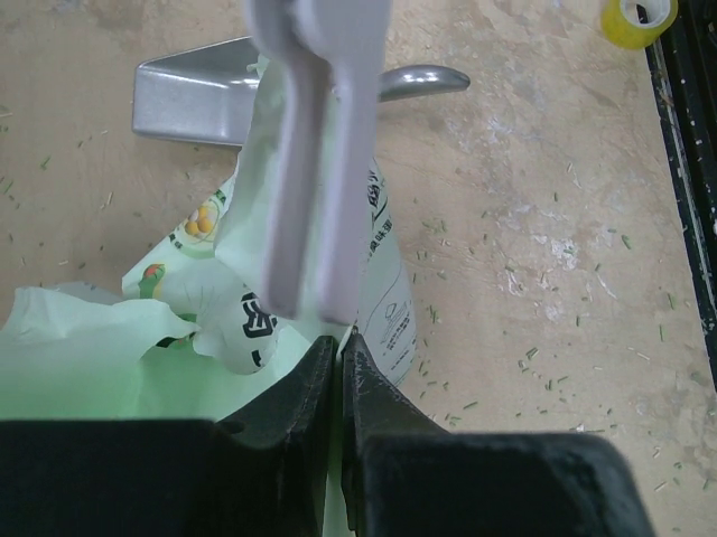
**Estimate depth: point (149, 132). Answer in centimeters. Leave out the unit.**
30.2

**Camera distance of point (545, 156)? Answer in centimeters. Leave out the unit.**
32.2

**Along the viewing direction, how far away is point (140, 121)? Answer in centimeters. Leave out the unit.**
30.1

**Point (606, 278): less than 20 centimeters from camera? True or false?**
false

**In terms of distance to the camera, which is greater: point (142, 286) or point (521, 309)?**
point (521, 309)

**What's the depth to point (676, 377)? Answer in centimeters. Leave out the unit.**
30.3

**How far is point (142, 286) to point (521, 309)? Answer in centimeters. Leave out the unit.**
24.4

